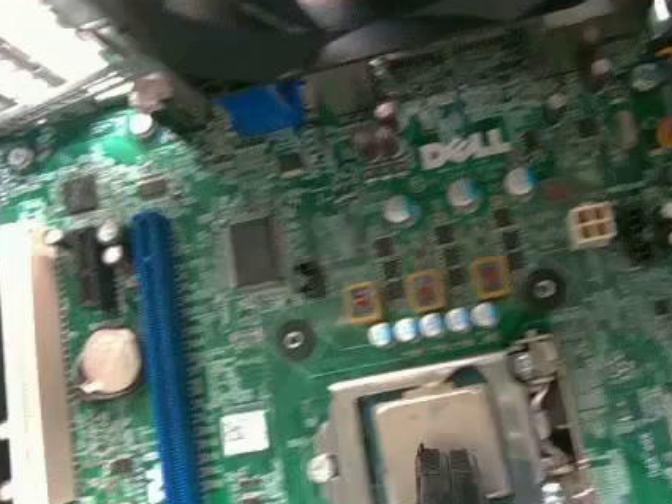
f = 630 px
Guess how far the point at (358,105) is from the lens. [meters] About 0.195 meters.
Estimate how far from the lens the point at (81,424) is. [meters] 0.203 meters, roughly.
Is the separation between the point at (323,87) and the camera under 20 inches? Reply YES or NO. YES
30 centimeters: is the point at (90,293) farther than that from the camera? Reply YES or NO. NO
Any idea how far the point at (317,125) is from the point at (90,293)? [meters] 0.088 meters
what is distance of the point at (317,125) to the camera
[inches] Estimated at 7.8 inches.
